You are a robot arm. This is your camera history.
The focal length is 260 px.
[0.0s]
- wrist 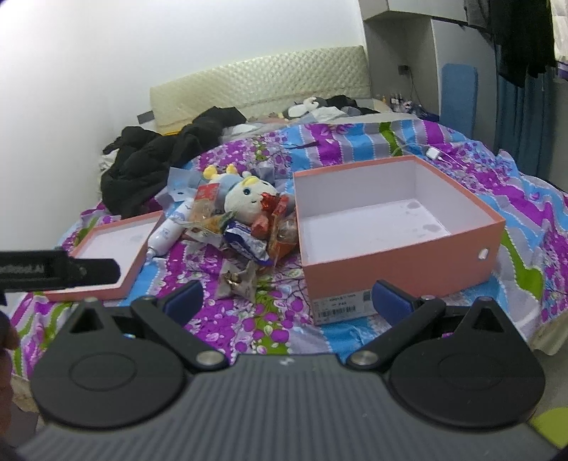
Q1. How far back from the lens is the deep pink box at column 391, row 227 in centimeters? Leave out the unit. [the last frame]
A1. 55.1

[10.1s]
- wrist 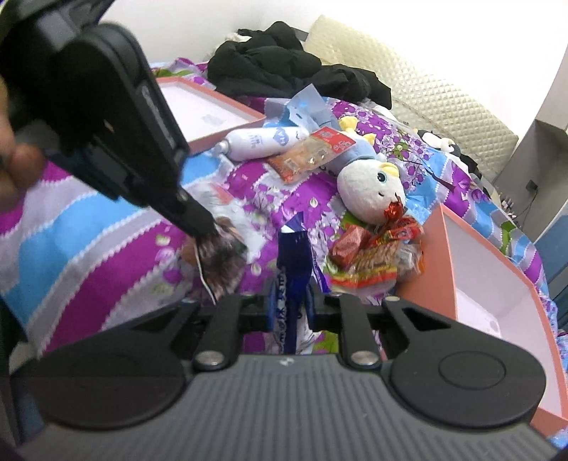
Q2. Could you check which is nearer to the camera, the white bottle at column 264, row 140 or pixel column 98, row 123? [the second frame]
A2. pixel column 98, row 123

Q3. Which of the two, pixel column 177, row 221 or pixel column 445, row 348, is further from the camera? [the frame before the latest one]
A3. pixel column 177, row 221

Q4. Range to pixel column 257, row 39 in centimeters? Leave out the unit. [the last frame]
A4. 87.2

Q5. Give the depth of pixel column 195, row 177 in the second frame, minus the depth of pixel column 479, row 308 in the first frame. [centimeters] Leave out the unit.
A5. 32.2

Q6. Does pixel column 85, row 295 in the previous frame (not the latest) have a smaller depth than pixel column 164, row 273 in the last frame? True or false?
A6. False

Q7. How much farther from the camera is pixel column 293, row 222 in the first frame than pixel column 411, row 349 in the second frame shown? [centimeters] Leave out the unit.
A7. 45.4

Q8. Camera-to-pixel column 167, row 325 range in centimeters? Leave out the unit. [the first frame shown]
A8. 6.9

